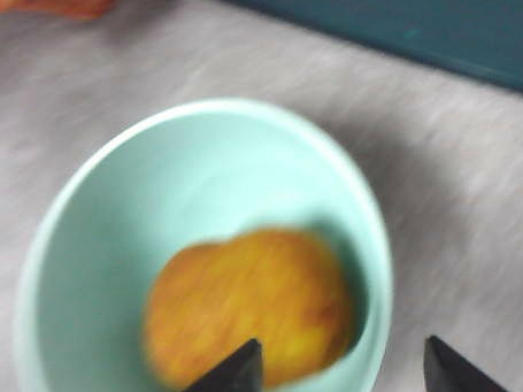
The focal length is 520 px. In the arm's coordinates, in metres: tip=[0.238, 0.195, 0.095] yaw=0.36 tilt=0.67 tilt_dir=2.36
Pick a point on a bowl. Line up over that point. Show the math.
Bowl: pixel (113, 221)
Where the gripper would land: (368, 354)
Gap right in the image ~ -0.097 m
Gap up in the image ~ 0.046 m
Image right, in the arm's axes = (cos(yaw), sin(yaw)) = (cos(0.36), sin(0.36)) = (0.936, 0.352)
Image up, in the arm's axes = (-sin(yaw), cos(yaw)) = (-0.352, 0.936)
Move = gap right * image right + gap up * image up = -0.097 * (0.936, 0.352) + 0.046 * (-0.352, 0.936) = (-0.107, 0.009) m
Goal = tip + move = (0.238, 0.195) + (-0.107, 0.009) = (0.131, 0.204) m
Length of the move = sqrt((-0.107)**2 + 0.009**2) = 0.107 m
Lined up to begin with (within 0.02 m)? 0.107 >= 0.02, so no
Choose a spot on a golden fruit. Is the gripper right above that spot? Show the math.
Golden fruit: pixel (244, 307)
Where the gripper would land: (368, 354)
Gap right in the image ~ -0.042 m
Gap up in the image ~ 0.015 m
Image right, in the arm's axes = (cos(yaw), sin(yaw)) = (cos(0.36), sin(0.36)) = (0.936, 0.352)
Image up, in the arm's axes = (-sin(yaw), cos(yaw)) = (-0.352, 0.936)
Move = gap right * image right + gap up * image up = -0.042 * (0.936, 0.352) + 0.015 * (-0.352, 0.936) = (-0.045, -0.001) m
Goal = tip + move = (0.238, 0.195) + (-0.045, -0.001) = (0.193, 0.194) m
Length of the move = sqrt((-0.045)**2 + (-0.001)**2) = 0.045 m
Lined up (within 0.02 m)? 0.045 >= 0.02, so no
